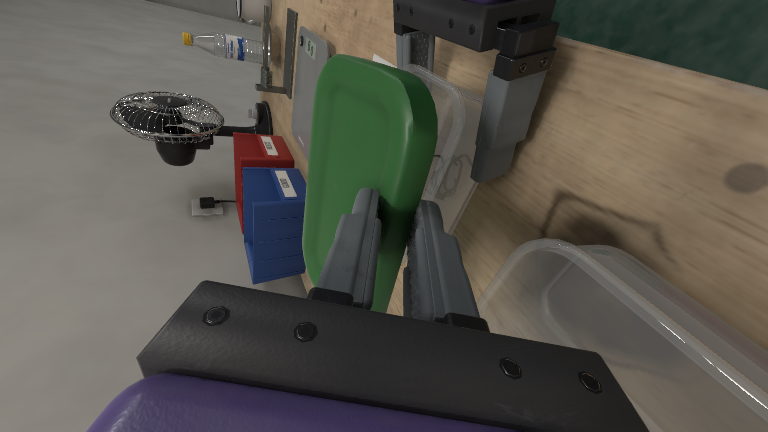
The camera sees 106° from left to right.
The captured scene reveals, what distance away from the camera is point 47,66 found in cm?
140.2

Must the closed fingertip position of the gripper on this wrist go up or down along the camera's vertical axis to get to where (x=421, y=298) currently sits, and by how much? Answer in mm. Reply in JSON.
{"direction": "down", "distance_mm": 25}

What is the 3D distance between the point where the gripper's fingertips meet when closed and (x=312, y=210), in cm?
8.6

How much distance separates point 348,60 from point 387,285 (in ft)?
0.404

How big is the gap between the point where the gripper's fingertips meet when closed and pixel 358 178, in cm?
3.1

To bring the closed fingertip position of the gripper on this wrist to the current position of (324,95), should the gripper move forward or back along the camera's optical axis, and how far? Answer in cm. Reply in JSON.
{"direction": "forward", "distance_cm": 2.2}

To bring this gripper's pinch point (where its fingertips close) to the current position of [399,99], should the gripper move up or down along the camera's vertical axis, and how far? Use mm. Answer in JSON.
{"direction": "up", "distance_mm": 50}

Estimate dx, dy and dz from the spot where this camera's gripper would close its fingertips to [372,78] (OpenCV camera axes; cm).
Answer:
(-1.1, -6.4, -2.0)

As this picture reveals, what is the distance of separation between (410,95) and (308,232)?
0.141m

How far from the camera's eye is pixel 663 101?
0.473 ft

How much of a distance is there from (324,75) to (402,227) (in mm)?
100

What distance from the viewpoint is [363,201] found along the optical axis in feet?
0.429

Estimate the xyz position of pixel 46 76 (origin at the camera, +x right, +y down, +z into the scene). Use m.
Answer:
(-1.537, -0.635, 1.322)

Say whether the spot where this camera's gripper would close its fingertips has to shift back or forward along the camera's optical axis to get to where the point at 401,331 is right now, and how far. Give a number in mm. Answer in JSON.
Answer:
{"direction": "back", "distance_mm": 90}

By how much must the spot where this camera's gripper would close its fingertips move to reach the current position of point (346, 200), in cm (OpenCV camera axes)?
(-2.8, -1.0, 2.5)

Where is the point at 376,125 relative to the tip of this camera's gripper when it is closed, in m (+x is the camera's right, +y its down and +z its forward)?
(-0.009, -0.045, -0.010)

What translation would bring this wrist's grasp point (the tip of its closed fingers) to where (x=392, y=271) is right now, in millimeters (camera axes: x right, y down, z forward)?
(-1, 31, 11)

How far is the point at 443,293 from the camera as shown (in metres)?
0.090

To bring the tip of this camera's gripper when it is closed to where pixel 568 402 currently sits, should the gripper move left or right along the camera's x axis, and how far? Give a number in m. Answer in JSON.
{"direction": "right", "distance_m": 0.031}

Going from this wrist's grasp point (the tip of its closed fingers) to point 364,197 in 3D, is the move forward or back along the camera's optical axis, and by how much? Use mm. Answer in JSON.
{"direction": "back", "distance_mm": 19}
